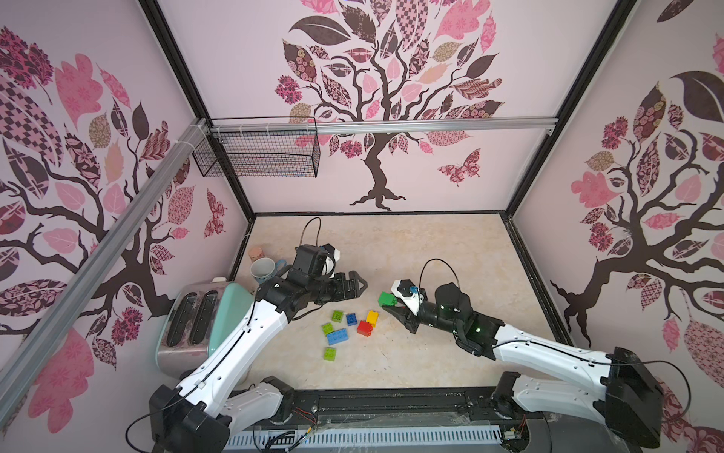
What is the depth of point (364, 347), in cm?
86.2
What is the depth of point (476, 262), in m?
1.07
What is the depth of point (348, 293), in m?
0.66
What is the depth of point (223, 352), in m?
0.44
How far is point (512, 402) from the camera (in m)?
0.64
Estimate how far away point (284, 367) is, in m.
0.83
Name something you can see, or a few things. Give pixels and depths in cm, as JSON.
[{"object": "black base rail", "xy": [313, 407], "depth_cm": 74.8}]
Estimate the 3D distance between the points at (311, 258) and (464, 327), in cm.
35.8
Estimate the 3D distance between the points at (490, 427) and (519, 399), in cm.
17.1
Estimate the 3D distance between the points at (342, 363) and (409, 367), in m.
0.20
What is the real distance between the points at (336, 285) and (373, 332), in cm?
30.8
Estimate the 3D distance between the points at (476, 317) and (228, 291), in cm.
66.9
